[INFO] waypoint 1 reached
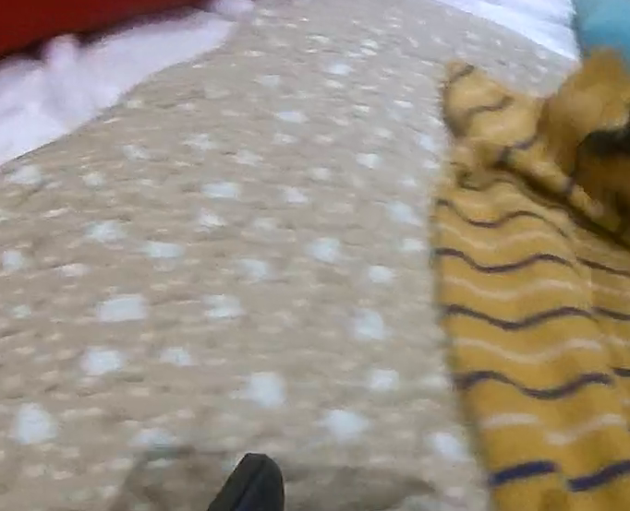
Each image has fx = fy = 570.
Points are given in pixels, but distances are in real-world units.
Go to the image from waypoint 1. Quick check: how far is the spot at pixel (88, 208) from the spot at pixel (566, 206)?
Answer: 26.1 centimetres
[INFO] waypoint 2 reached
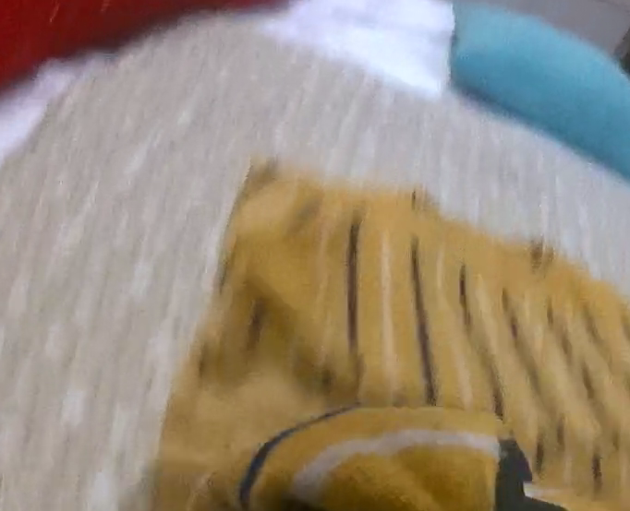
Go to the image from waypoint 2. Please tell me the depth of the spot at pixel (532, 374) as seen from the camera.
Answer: 32.2 centimetres
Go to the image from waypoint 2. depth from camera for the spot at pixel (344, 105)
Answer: 55.9 centimetres
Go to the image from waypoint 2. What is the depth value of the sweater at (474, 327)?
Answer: 33.8 centimetres
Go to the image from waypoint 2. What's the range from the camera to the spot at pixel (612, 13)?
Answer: 176.8 centimetres
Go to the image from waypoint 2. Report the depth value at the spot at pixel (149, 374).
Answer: 26.8 centimetres
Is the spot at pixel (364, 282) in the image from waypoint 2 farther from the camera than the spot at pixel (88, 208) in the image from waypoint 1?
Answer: yep
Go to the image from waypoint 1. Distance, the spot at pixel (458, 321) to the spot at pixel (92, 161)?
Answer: 17.6 centimetres
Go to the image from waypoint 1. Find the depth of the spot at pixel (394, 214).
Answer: 28.3 centimetres
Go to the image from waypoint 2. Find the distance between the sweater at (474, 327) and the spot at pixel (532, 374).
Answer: 4.6 centimetres
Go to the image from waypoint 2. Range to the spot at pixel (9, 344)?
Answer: 25.0 centimetres
